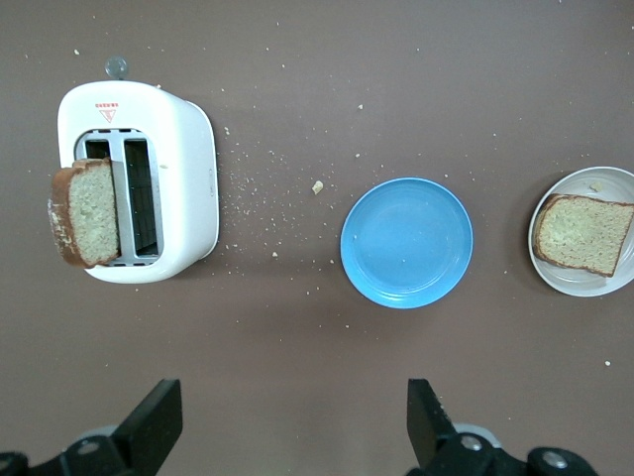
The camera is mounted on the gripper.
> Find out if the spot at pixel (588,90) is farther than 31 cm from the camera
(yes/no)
yes
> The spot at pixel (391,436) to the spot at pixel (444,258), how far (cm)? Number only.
32
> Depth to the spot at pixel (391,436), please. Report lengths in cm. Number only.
66
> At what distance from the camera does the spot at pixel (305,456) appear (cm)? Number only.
66
